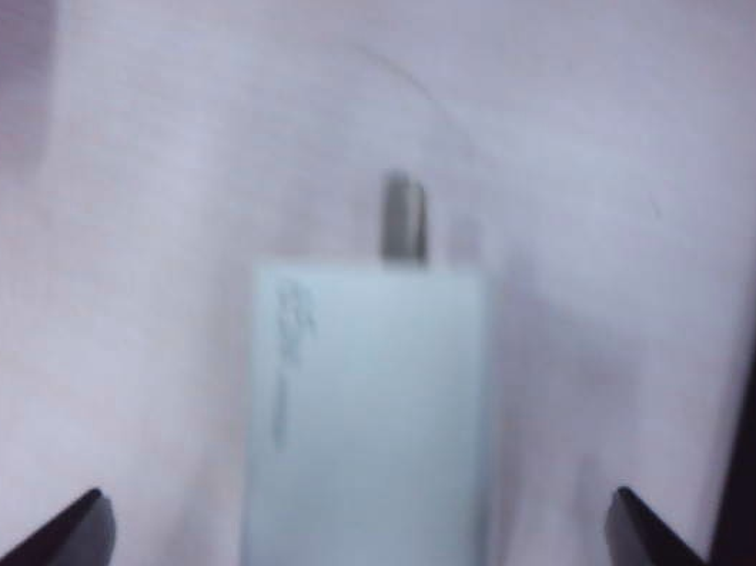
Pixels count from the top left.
If the robot collected items in top-down order as shown in the photo, which of the charger or the metal prong would be collected later?
the charger
With a dark bar growing down from the image's top, would the charger stay uncovered longer than the metal prong?
yes
